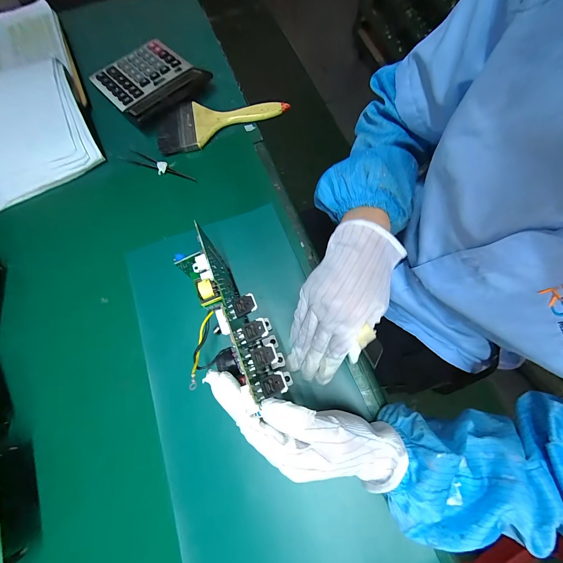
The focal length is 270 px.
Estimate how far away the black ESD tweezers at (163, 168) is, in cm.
41.2
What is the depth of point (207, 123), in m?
0.42
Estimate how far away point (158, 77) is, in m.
0.45
